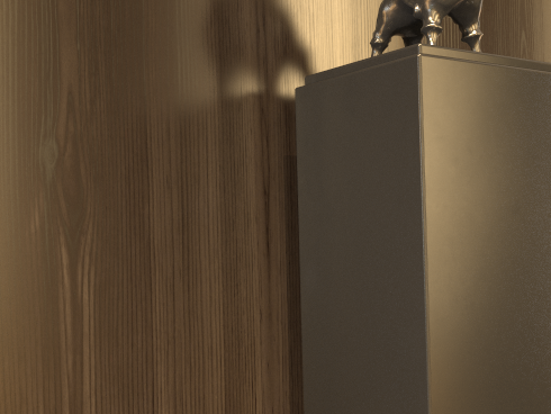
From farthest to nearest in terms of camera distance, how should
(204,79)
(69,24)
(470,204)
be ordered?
(204,79) → (69,24) → (470,204)

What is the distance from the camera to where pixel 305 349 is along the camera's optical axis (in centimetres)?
124

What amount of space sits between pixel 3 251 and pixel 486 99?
1.83 ft

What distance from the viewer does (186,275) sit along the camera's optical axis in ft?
4.01

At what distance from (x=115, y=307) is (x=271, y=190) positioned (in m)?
0.26

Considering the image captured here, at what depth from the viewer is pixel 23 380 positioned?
1108 millimetres

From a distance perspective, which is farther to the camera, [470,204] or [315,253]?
[315,253]

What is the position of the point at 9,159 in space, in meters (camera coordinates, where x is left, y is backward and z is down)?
(0.29, -1.12, -0.05)

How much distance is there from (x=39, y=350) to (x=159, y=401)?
0.52 feet

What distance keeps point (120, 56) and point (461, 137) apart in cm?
41

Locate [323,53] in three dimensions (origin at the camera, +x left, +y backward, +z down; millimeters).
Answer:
(-65, -1359, -208)

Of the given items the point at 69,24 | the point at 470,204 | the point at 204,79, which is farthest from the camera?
the point at 204,79

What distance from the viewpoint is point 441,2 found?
1159mm

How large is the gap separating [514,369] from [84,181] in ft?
1.76

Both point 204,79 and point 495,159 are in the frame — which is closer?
point 495,159

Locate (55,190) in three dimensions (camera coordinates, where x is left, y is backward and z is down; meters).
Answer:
(0.24, -1.14, -0.02)

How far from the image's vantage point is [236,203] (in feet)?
4.17

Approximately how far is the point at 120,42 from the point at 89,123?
11 cm

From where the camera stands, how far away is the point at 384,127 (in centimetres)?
111

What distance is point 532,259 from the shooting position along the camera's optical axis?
1144 millimetres

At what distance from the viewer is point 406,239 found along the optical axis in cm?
108

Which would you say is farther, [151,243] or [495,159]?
[151,243]

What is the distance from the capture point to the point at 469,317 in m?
1.08
